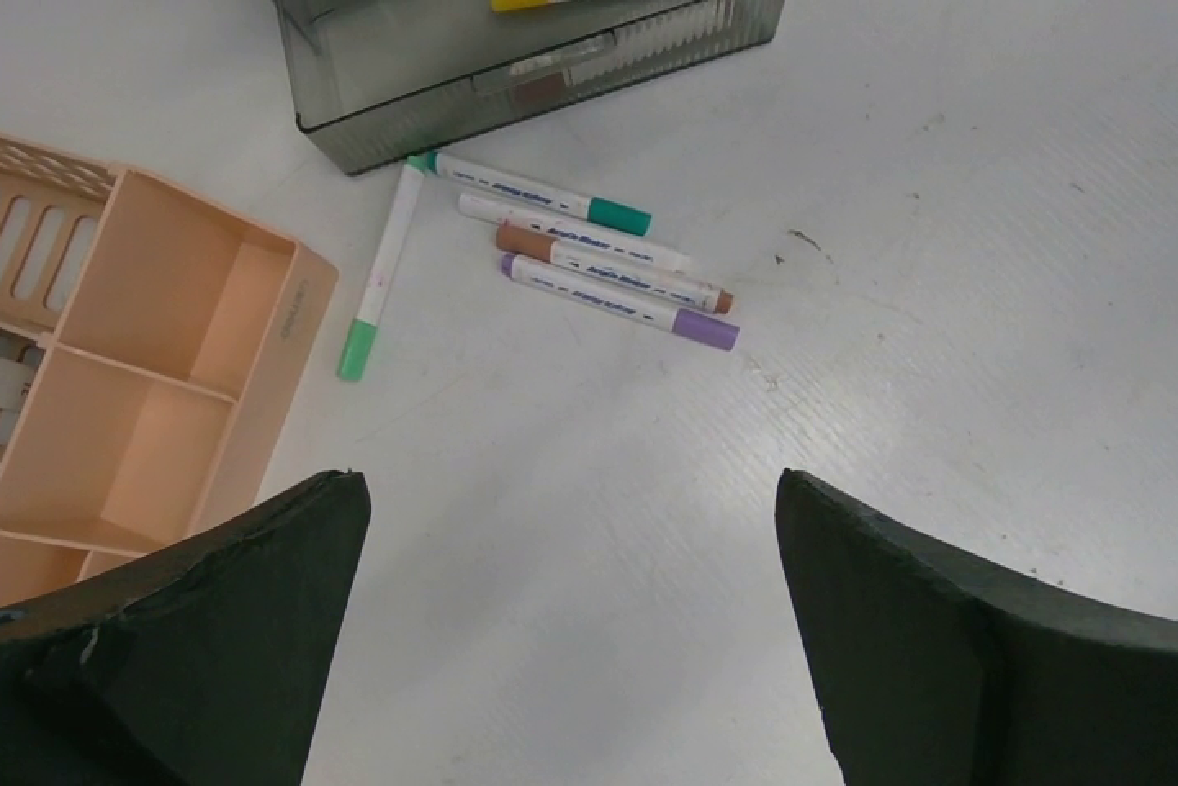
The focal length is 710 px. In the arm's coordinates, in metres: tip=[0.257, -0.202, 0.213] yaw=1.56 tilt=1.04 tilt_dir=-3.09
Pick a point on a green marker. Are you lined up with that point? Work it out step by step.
Green marker: pixel (413, 172)
Going straight down, the gripper lands at: (618, 502)
Error right in the image ≈ -0.107 m
Error up in the image ≈ 0.172 m
Image right, in the arm's axes = (cos(yaw), sin(yaw)) = (cos(1.56), sin(1.56)) = (0.011, 1.000)
Image up, in the arm's axes = (-sin(yaw), cos(yaw)) = (-1.000, 0.011)
Move = error right × image right + error up × image up = -0.107 × (0.011, 1.000) + 0.172 × (-1.000, 0.011) = (-0.173, -0.105) m
New position = tip + move = (0.257, -0.202) + (-0.173, -0.105) = (0.084, -0.307) m
Length of the move = √((-0.173)² + (-0.105)²) = 0.202 m
Lined up (within 0.02 m)? 0.202 ≥ 0.02, so no
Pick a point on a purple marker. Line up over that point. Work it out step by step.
Purple marker: pixel (643, 310)
Going straight down, the gripper lands at: (618, 502)
Error right in the image ≈ 0.014 m
Error up in the image ≈ 0.092 m
Image right, in the arm's axes = (cos(yaw), sin(yaw)) = (cos(1.56), sin(1.56)) = (0.011, 1.000)
Image up, in the arm's axes = (-sin(yaw), cos(yaw)) = (-1.000, 0.011)
Move = error right × image right + error up × image up = 0.014 × (0.011, 1.000) + 0.092 × (-1.000, 0.011) = (-0.092, 0.015) m
New position = tip + move = (0.257, -0.202) + (-0.092, 0.015) = (0.165, -0.187) m
Length of the move = √((-0.092)² + 0.015²) = 0.093 m
Lined up already (within 0.02 m)? 0.093 ≥ 0.02, so no
